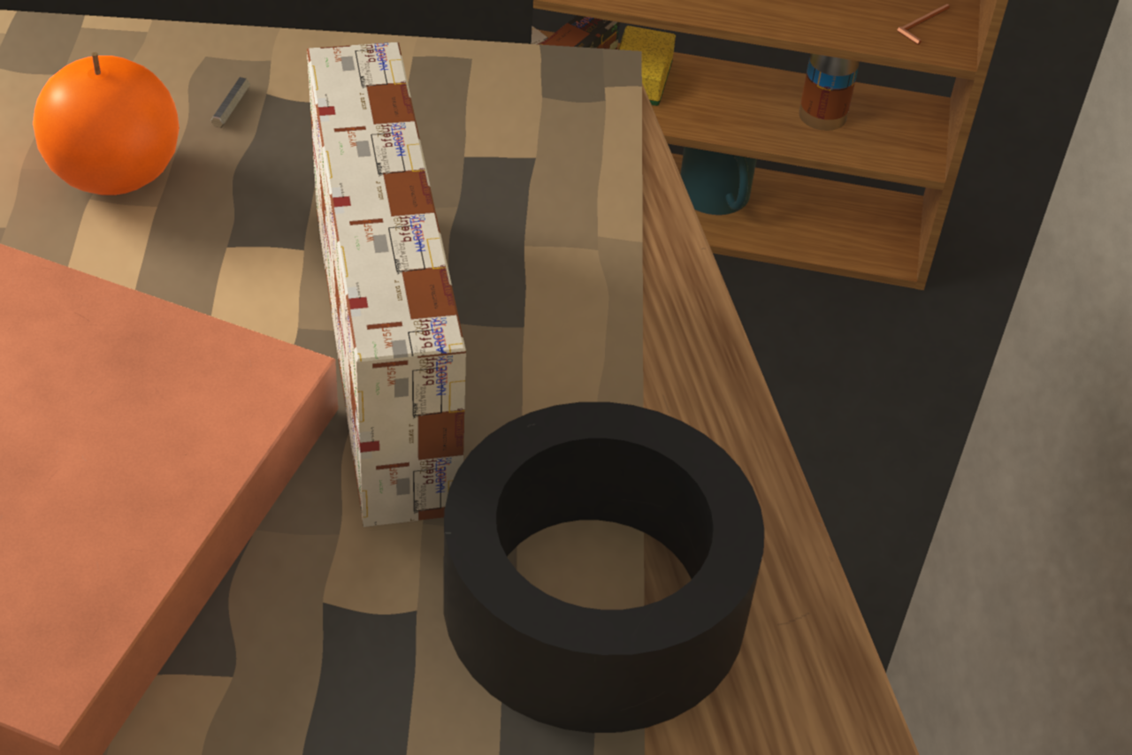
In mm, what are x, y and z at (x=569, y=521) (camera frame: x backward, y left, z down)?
(-662, -1, 55)

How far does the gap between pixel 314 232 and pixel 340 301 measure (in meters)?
0.127

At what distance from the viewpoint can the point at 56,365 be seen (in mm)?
660

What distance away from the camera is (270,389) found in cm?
65.9

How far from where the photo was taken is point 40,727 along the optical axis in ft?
1.816

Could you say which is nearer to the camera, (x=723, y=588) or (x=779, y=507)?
(x=723, y=588)

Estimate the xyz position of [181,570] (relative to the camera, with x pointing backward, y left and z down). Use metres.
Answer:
(-0.599, 0.133, 0.067)

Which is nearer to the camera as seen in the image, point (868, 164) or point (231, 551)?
point (231, 551)

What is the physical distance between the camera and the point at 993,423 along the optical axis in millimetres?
1120

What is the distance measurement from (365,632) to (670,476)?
0.124 metres

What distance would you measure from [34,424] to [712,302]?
0.288 m

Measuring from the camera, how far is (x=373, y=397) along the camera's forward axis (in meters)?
0.603

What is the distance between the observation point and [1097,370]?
97.9 centimetres

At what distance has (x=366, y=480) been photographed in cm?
63.4

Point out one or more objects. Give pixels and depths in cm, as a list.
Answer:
- box [386, 284]: 61.4 cm

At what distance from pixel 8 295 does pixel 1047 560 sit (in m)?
0.662

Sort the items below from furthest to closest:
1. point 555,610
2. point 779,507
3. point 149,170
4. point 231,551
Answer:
point 149,170
point 779,507
point 231,551
point 555,610

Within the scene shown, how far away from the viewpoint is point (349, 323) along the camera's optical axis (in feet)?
1.975
